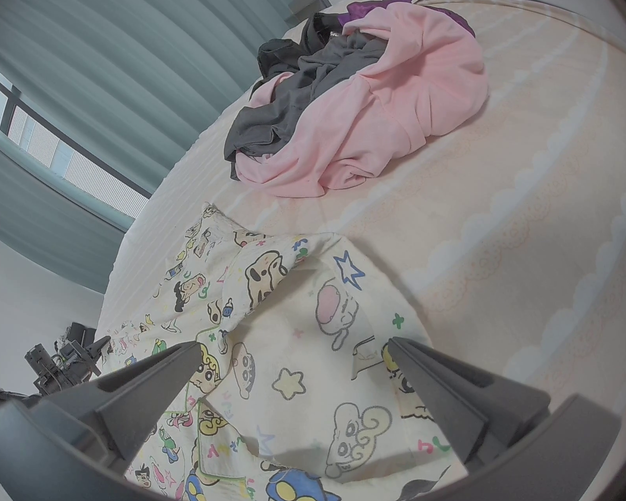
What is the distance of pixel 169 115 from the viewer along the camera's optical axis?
3.126 feet

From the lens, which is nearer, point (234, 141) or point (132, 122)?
point (234, 141)

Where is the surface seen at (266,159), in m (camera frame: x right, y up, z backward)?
(-0.061, 0.122, -0.250)

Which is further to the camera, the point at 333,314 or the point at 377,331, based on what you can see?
the point at 333,314

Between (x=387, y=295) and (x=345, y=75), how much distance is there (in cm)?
18.9

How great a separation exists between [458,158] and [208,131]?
992 millimetres

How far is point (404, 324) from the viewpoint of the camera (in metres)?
0.10

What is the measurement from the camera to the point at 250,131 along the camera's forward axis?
10.19 inches

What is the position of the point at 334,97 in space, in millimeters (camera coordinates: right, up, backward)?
(22, 134, -152)

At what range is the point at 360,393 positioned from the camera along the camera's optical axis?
0.10m

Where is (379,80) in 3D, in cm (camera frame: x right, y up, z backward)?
(6.1, 14.3, -13.7)

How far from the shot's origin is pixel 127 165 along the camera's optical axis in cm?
102.9

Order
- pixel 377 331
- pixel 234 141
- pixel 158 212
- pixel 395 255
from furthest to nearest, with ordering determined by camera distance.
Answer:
pixel 158 212 → pixel 234 141 → pixel 395 255 → pixel 377 331

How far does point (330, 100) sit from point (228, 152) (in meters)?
0.20

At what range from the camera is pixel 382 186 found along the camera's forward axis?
16.7 cm

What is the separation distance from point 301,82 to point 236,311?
0.26 meters

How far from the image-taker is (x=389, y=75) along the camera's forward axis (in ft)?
0.44

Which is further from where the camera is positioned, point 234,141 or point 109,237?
point 109,237

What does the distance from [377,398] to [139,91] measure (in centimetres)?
165.9

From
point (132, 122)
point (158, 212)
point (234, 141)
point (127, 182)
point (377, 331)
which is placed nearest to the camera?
point (377, 331)

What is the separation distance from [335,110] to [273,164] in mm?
94

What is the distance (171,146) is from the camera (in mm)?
1097

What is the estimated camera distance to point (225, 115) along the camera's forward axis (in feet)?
2.41
